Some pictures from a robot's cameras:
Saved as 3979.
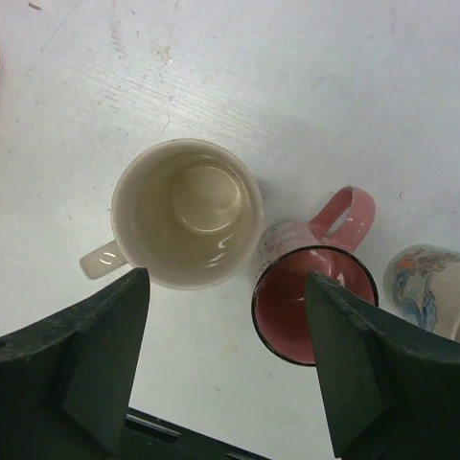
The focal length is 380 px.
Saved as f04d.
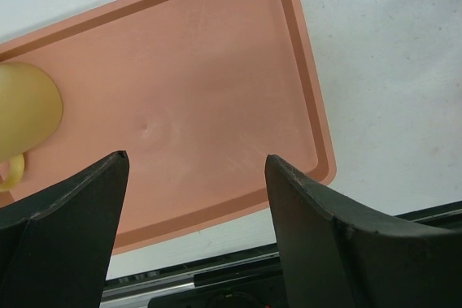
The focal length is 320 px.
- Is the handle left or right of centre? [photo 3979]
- right
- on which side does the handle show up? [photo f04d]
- left
